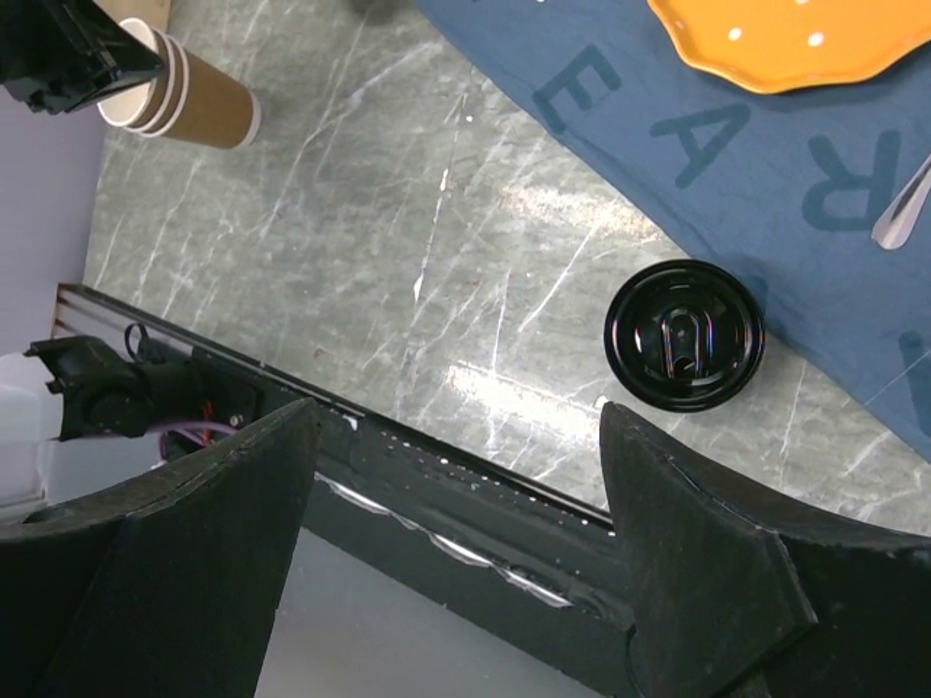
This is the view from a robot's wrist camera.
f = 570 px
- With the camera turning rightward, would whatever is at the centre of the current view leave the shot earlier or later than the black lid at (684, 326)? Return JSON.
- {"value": "earlier"}
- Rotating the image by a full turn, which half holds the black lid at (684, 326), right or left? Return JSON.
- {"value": "right"}
